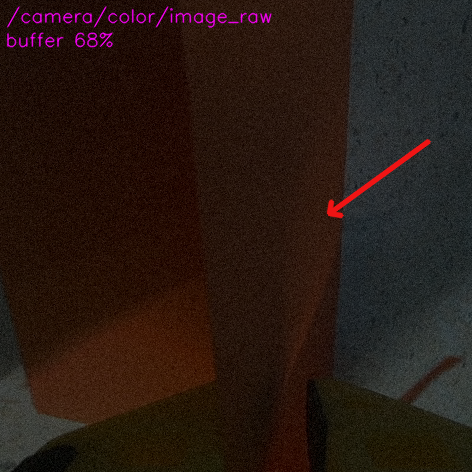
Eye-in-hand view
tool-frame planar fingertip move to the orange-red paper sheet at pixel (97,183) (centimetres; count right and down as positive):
[-3.6, -4.0]
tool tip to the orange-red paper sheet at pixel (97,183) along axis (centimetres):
1.6
